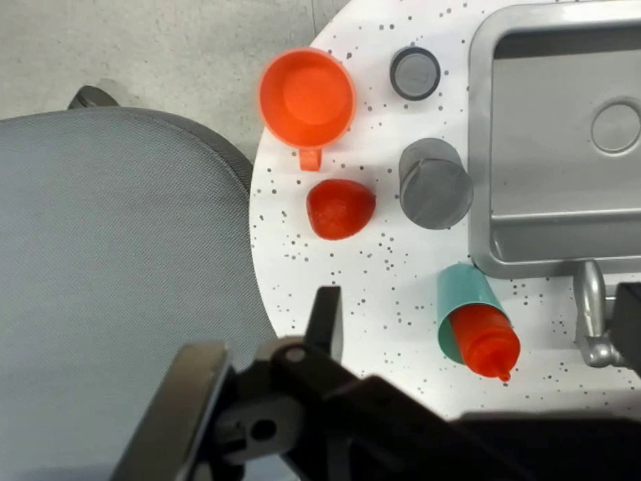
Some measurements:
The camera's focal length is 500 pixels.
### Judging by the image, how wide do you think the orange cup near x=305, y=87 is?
The real-world width of the orange cup near x=305, y=87 is close to 6 centimetres.

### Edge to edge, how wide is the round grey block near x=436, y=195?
From the image, the width of the round grey block near x=436, y=195 is estimated at 4 centimetres.

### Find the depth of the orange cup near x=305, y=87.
The distance between the lens and the orange cup near x=305, y=87 is 32 centimetres.

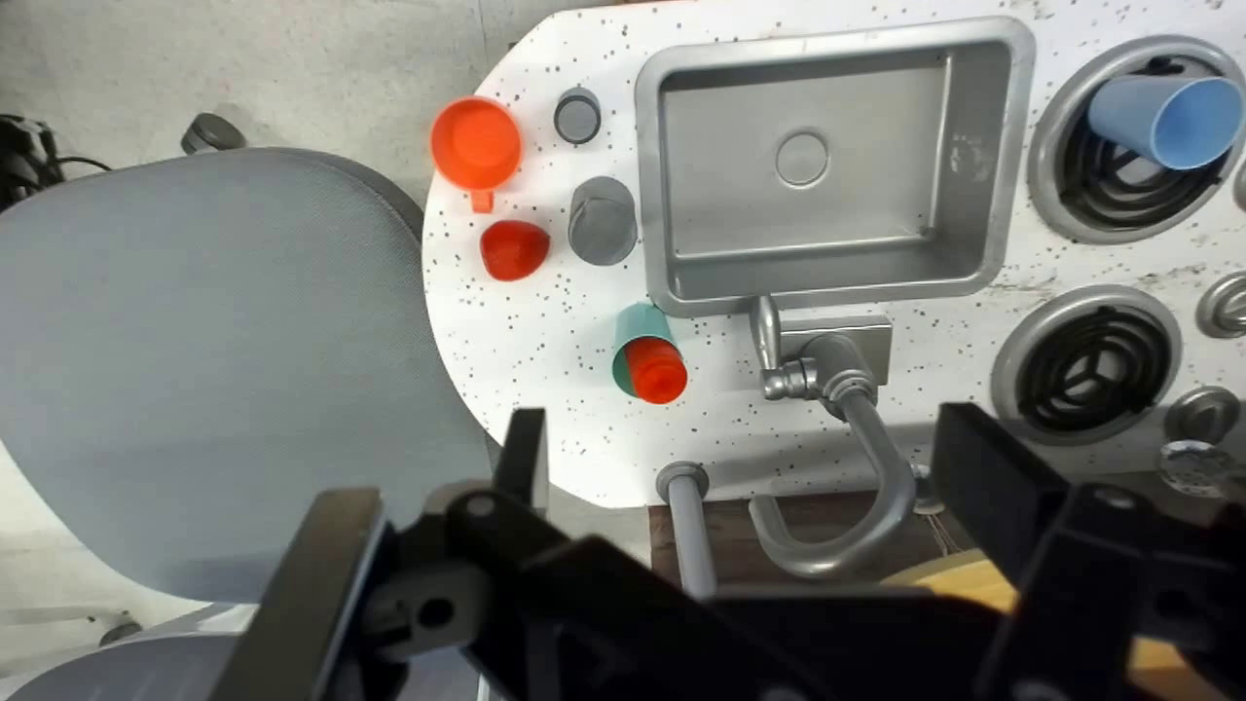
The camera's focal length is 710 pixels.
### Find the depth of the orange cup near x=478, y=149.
The distance between the lens and the orange cup near x=478, y=149 is 44 centimetres.

